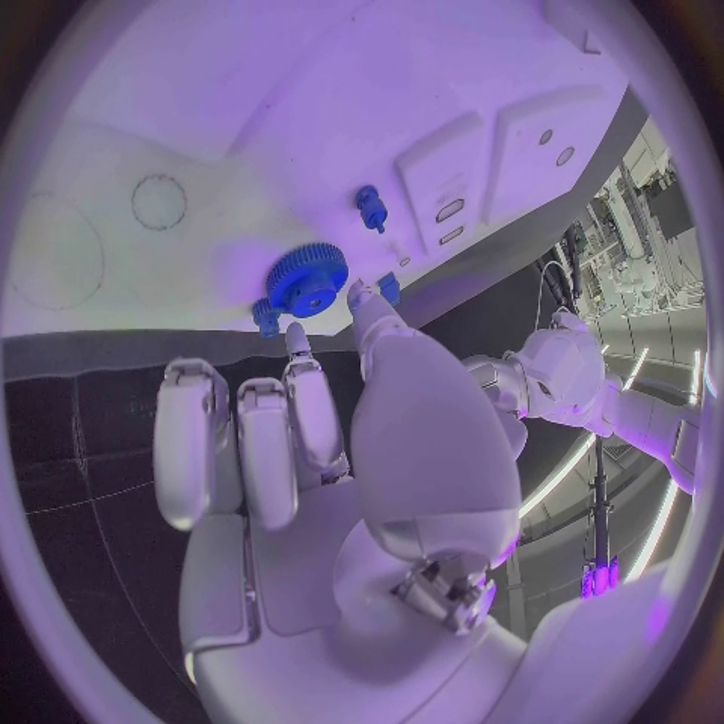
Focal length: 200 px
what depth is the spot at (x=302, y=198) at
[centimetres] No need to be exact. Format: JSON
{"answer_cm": 9}

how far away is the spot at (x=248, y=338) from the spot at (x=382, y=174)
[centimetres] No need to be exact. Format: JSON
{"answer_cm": 18}

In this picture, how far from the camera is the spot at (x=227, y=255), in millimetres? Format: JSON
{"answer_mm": 93}

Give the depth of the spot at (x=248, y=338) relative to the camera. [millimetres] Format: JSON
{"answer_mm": 198}

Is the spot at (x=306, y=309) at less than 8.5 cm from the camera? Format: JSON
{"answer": false}

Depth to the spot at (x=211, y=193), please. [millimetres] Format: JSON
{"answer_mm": 60}

